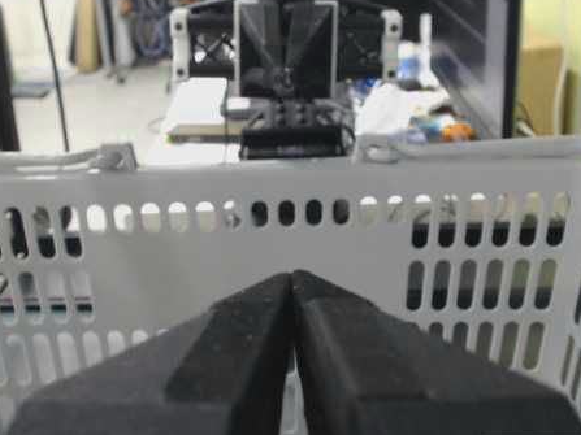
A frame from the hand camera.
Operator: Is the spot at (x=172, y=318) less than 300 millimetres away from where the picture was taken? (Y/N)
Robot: N
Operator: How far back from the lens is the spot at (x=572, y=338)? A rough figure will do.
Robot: 444 millimetres
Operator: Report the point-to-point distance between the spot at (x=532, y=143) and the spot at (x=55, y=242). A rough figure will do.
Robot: 237 millimetres
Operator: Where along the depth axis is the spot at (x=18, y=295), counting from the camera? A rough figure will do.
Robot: 427 millimetres
